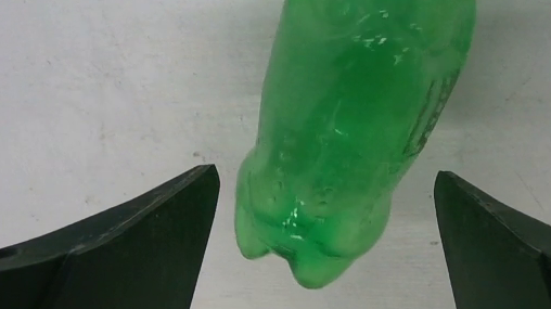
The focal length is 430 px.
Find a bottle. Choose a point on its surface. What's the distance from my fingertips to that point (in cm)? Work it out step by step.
Where the fingertips would meet: pixel (324, 178), depth ≈ 14.9 cm
Bottle: pixel (373, 42), depth ≈ 11.5 cm
Forward = object depth - fingertip depth = 11.5 - 14.9 = -3.4 cm
Right of the fingertips ≈ 1.4 cm
Down from the fingertips ≈ -4.0 cm
Total distance = √(forward² + right² + down²) = √((-3.4)² + 1.4² + (-4.0)²) = 5.4 cm
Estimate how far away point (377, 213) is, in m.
0.140
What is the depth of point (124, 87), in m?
0.193
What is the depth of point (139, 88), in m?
0.193
